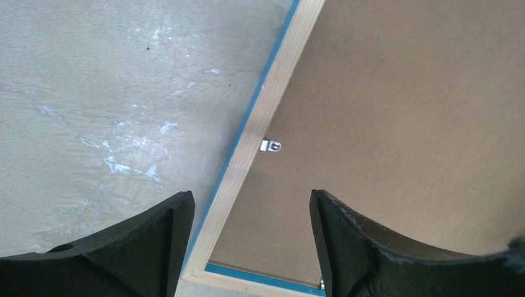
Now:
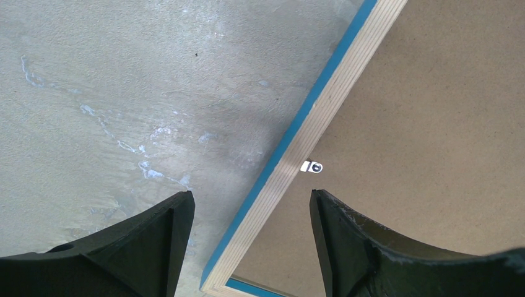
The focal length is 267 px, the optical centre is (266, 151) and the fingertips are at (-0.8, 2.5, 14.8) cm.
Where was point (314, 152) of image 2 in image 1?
[271, 131]
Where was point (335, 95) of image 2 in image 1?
[280, 75]
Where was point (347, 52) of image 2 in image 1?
[285, 35]
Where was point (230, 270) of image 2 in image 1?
[207, 254]
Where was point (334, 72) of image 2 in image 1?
[276, 54]
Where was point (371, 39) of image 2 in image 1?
[306, 21]
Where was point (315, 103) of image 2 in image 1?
[263, 85]
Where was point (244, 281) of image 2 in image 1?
[221, 265]
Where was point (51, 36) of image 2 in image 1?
[2, 40]
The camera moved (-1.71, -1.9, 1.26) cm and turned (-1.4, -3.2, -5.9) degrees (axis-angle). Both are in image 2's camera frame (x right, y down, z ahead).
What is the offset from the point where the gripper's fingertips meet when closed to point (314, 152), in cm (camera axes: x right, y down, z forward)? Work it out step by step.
Same point in image 1: (271, 131)
Lens distortion: small
Corrected for the turn = (271, 131) rotated by (1.4, 3.2, 5.9) degrees = (288, 126)
Disparity in x = 288 − 314 = -26 px
Pixels from centre = 288 − 266 = 22 px
Depth = (focal length × move right − pixels from centre × move ahead) / disparity = (267 × (-1.71) − 22 × 1.26) / (-26) = (-456.57 − 27.72) / (-26) = -484.29 / (-26) = 18.6 cm
Right of the camera = (x − centre x) × depth / focal length = (314 − 266) × 18.6 / 267 = 3.3 cm
Down from the camera = (y − centre y) × depth / focal length = (152 − 151) × 18.6 / 267 = 0.1 cm
Offset = (right, down, depth) − fingertips = (3.3, 0.1, 18.6) − (-0.8, 2.5, 14.8) = (4.1, -2.4, 3.8) cm
Would closing now pinch that exact spot? no
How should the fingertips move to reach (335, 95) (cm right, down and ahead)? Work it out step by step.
Same point in image 1: (280, 75)
Lens distortion: small
Corrected for the turn = (280, 75) rotated by (1.4, 3.2, 5.9) degrees = (303, 70)
Disparity in x = 303 − 335 = -32 px
Pixels from centre = 303 − 266 = 37 px
Depth = (focal length × move right − pixels from centre × move ahead) / disparity = (267 × (-1.71) − 37 × 1.26) / (-32) = (-456.57 − 46.62) / (-32) = -503.19 / (-32) = 15.7 cm
Right of the camera = (x − centre x) × depth / focal length = (335 − 266) × 15.7 / 267 = 4.1 cm
Down from the camera = (y − centre y) × depth / focal length = (95 − 151) × 15.7 / 267 = -3.3 cm
Offset = (right, down, depth) − fingertips = (4.1, -3.3, 15.7) − (-0.8, 2.5, 14.8) = (4.9, -5.8, 0.9) cm
Would closing now pinch that exact spot? no
